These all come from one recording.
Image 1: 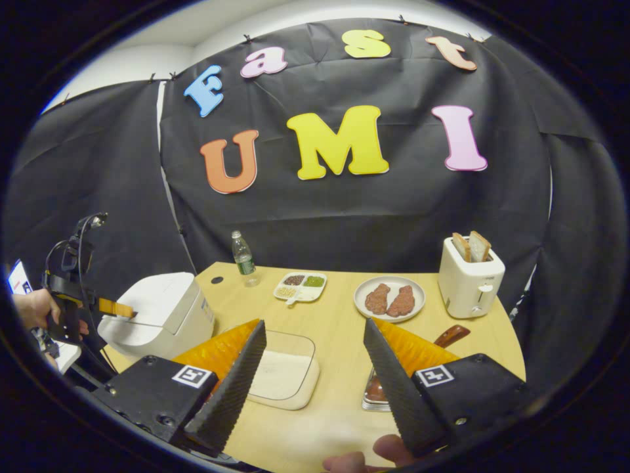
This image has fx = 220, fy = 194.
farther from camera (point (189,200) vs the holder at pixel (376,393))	point (189,200)
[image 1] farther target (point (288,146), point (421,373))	point (288,146)
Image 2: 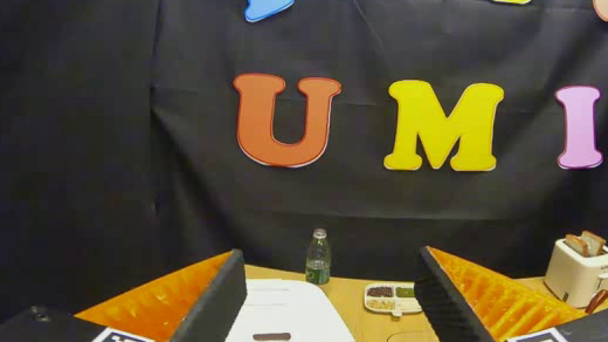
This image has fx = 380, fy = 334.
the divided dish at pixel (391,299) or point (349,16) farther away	point (349,16)
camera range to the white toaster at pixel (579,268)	62.6 cm
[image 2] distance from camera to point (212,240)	110.0 cm
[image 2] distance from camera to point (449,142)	95.2 cm
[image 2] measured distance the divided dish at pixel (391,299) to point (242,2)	99.4 cm
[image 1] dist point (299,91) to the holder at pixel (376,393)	106.3 cm
